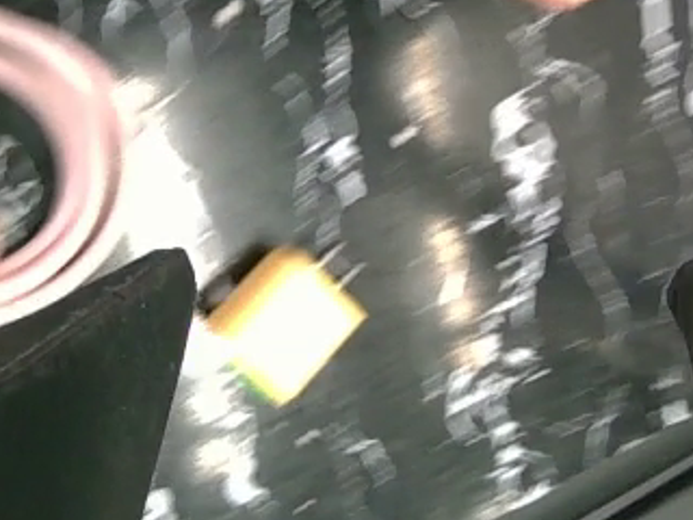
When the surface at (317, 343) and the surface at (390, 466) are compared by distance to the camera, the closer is the surface at (317, 343).
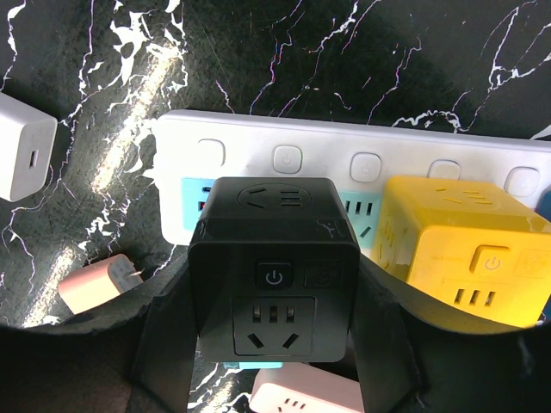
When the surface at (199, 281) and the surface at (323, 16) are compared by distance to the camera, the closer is the surface at (199, 281).
